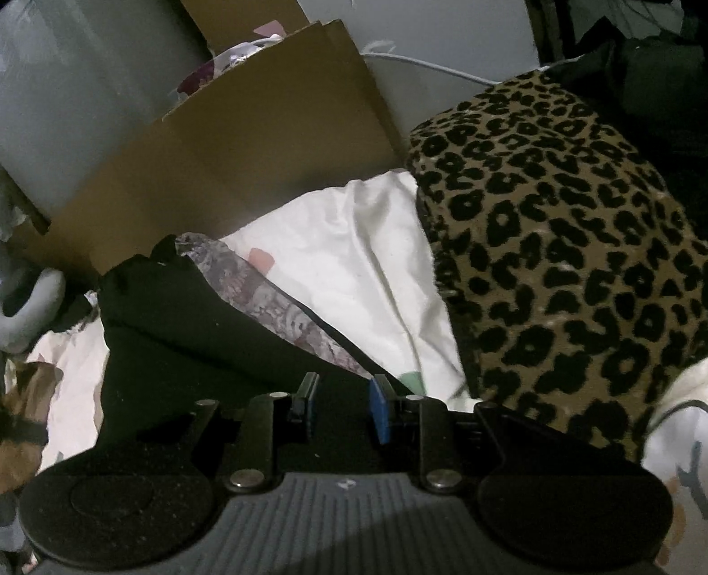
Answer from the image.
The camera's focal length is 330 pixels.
Estimate the camera's range to the brown cardboard box located at (244, 145).
Looks like 362 millimetres.
If I'm looking through this camera, how far away is the leopard-print garment located at (564, 248)?
156 millimetres or so.
Which is at a greater distance from the camera, pixel (78, 436) or pixel (390, 20)?
Looks like pixel (78, 436).
How far apart, point to point, are the leopard-print garment located at (564, 248) and the brown cardboard box located at (244, 145)?
It's about 353 millimetres.
